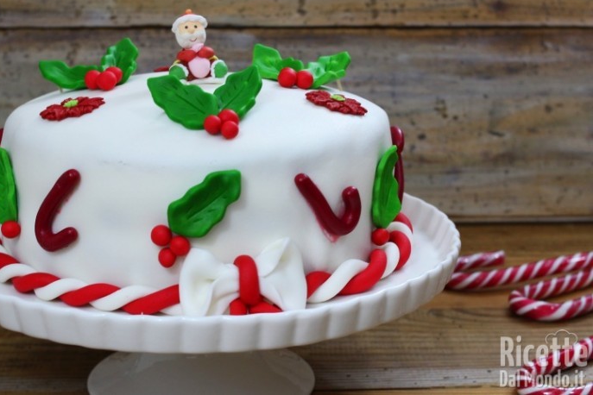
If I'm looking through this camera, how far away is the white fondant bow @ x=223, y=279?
~728 millimetres

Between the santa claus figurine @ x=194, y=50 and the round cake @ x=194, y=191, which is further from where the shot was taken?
the santa claus figurine

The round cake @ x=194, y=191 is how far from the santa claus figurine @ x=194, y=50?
~143 millimetres

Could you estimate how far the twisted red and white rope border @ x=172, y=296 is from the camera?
~734 millimetres

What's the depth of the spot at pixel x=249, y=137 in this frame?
~754 millimetres

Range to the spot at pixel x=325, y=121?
~784 millimetres

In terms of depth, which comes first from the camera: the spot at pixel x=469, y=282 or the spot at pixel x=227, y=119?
the spot at pixel x=227, y=119

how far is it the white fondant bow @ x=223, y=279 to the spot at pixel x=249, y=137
~85 millimetres

